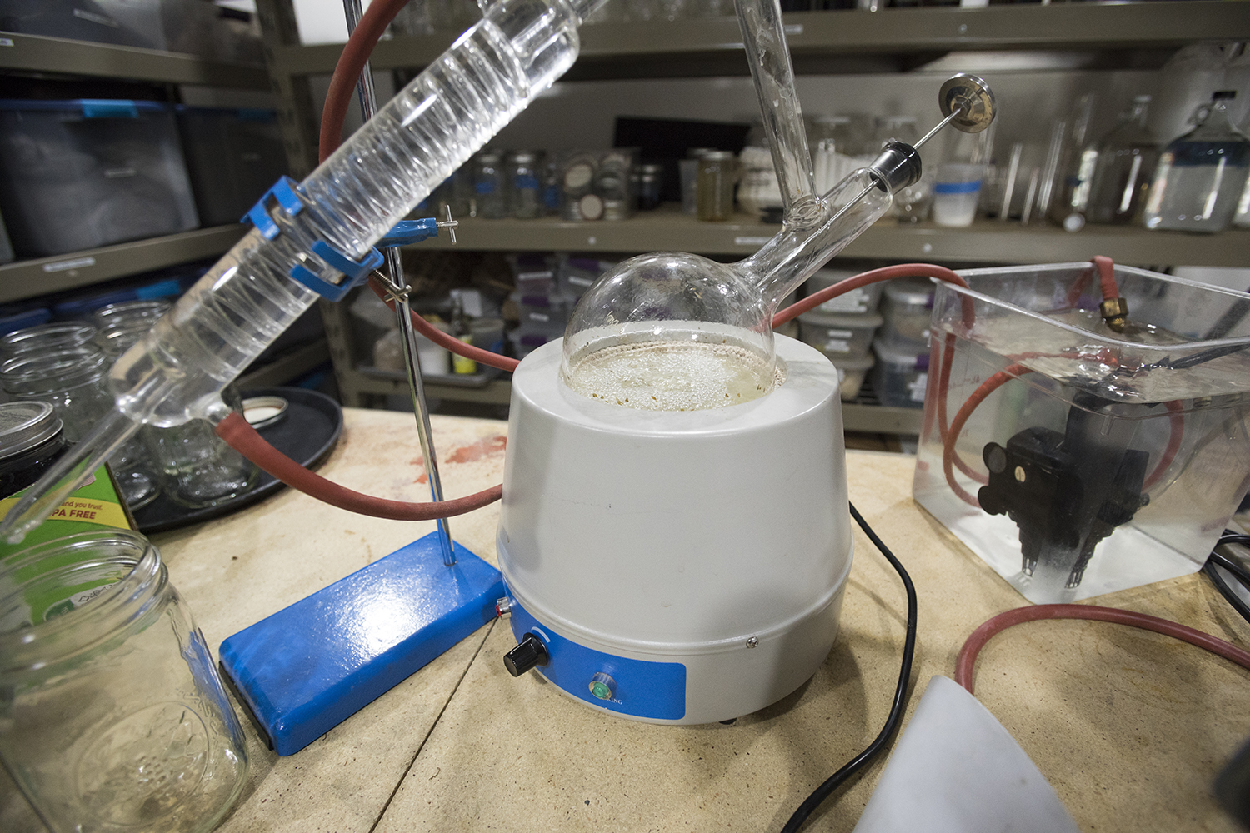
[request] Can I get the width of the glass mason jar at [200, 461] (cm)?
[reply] 10.0 cm, roughly.
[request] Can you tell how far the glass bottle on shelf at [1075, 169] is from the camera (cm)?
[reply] It's about 112.5 cm away.
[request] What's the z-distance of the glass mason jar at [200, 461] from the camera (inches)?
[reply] Maybe 25.1 in.
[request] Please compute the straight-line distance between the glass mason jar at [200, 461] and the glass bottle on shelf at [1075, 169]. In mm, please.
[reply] ~1294 mm
